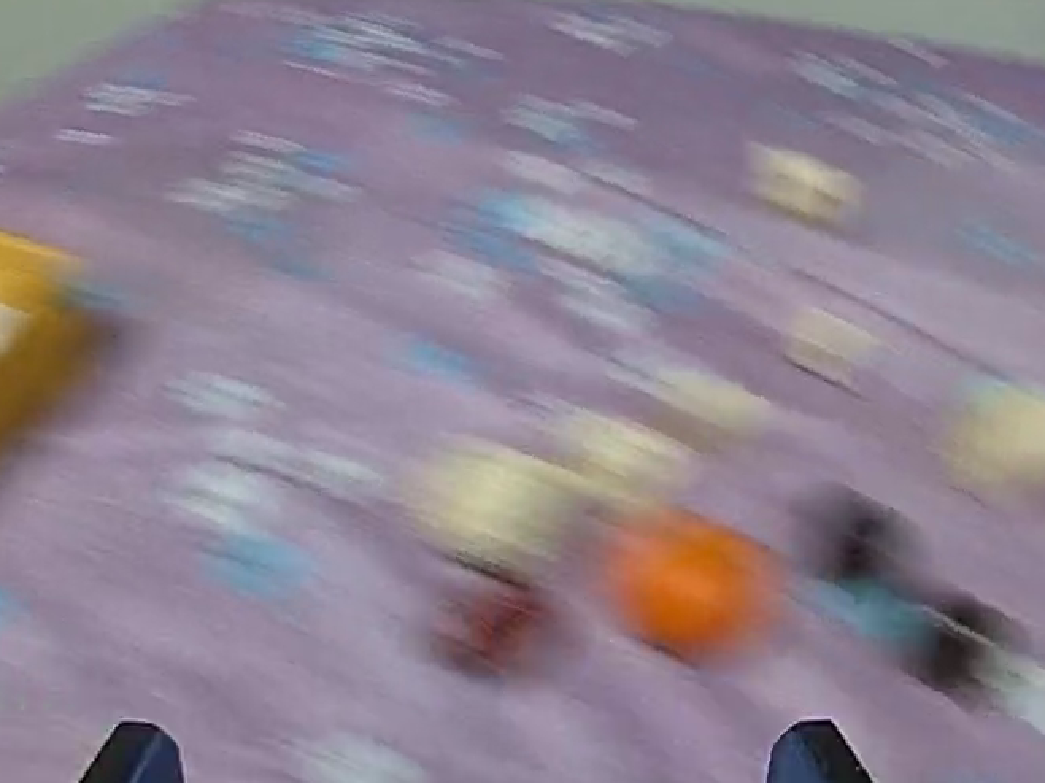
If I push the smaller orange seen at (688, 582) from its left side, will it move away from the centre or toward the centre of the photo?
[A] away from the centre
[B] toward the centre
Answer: A
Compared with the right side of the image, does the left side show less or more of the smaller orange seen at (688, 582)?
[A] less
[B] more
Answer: A
